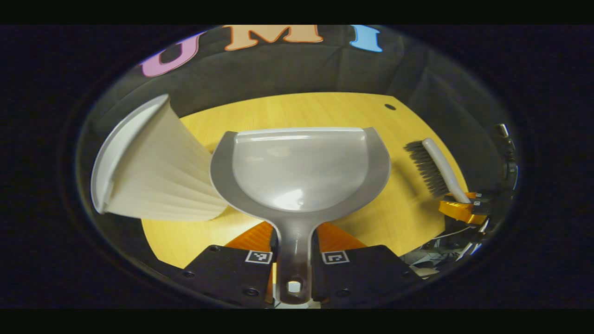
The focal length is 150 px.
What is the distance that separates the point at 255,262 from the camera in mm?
62

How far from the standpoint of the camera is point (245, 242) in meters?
0.089

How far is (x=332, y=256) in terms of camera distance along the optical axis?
6.8 cm

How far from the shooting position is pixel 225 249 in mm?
71

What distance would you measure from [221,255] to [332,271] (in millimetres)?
63

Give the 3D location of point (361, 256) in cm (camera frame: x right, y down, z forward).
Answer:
(3.7, 5.7, 6.4)

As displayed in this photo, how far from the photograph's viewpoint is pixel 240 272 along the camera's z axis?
0.168 ft

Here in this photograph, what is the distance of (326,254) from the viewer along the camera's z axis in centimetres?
7.1

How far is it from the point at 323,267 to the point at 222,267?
0.174ft

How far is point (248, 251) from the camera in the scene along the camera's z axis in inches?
2.84

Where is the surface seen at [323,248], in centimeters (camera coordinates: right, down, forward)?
(1.8, 6.2, 8.5)

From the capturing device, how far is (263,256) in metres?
0.069
